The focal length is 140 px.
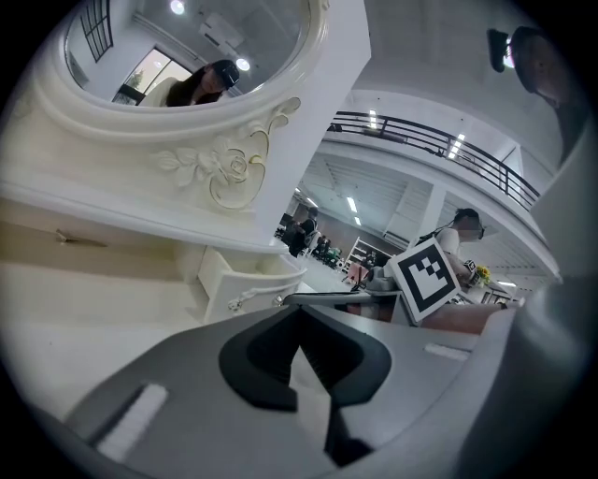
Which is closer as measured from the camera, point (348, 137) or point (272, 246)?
point (272, 246)

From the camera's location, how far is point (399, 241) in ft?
13.058

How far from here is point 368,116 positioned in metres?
2.258

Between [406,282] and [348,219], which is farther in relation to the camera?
[348,219]

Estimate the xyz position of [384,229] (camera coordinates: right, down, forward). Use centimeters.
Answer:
(284.5, -27.6, 425.2)

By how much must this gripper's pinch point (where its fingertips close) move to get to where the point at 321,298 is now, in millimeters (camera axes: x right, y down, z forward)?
(18, 14, 37)

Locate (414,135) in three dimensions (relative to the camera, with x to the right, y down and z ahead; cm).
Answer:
(227.8, -202.8, 193.2)

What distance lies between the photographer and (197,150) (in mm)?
181

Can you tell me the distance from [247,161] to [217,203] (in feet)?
0.354

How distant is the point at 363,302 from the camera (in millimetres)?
131

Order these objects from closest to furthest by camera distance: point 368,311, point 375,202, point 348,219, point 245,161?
point 368,311
point 245,161
point 375,202
point 348,219

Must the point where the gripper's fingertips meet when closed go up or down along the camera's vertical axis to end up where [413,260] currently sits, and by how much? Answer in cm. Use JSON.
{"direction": "up", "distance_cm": 3.2}

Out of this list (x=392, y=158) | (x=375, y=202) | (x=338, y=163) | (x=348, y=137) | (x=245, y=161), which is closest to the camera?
(x=245, y=161)

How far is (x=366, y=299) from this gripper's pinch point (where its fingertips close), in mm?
65

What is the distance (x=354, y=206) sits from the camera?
4374 mm

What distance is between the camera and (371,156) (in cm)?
211.8

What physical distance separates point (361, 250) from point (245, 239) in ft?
15.279

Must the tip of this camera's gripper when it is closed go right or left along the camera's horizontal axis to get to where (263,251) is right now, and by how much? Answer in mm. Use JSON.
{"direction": "left", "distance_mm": 64}

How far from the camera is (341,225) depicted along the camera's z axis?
15.958 feet

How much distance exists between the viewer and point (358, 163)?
2.339m

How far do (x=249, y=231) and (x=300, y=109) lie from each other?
368mm

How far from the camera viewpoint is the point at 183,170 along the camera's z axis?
180 mm

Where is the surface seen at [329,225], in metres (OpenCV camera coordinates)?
(1.113, -0.439, 5.026)

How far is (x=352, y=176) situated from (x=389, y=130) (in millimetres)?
1353

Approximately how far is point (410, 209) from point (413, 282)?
3.928 meters

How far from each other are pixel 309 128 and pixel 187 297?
1.753 ft

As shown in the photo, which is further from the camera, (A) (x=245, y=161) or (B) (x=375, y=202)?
(B) (x=375, y=202)
